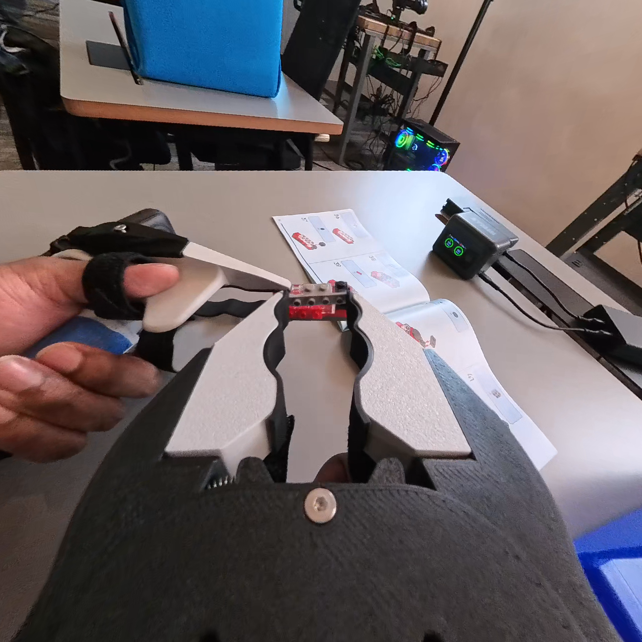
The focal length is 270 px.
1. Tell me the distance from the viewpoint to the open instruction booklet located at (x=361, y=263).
338 millimetres.
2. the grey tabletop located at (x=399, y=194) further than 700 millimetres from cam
Nope.
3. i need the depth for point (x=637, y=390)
321 millimetres.
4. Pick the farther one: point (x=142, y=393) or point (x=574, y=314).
Point (x=574, y=314).
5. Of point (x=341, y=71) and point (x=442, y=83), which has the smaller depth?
Point (x=442, y=83).
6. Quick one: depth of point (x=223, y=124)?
755 millimetres.
